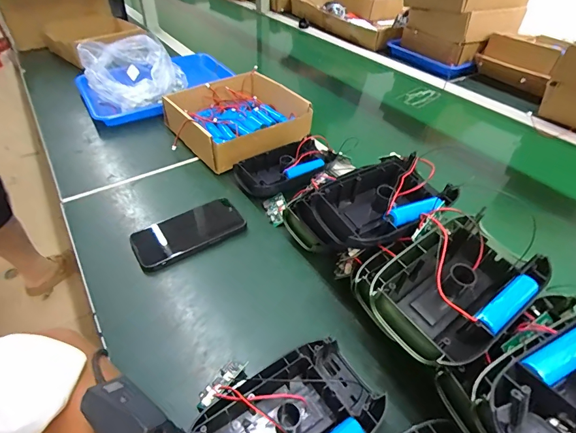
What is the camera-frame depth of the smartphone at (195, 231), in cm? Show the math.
Edges: (135, 256), (238, 210)
Real size across the view ≈ 15.6 cm
Size in the image = √((238 - 135)² + (256 - 210)²) = 113 px
Focal length ≈ 370 px
Distance from the camera = focal length × real size / size in the image = 370 × 15.6 / 113 = 51.1 cm
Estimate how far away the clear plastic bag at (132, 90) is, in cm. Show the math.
Edges: (84, 73), (184, 73)
Real size across the view ≈ 22.1 cm
Size in the image = 184 - 84 = 100 px
Distance from the camera = focal length × real size / size in the image = 370 × 22.1 / 100 = 81.8 cm
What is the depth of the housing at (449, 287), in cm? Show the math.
Edges: (483, 208), (377, 325)
Real size across the view ≈ 13.9 cm
Size in the image = √((483 - 377)² + (325 - 208)²) = 158 px
Distance from the camera = focal length × real size / size in the image = 370 × 13.9 / 158 = 32.6 cm
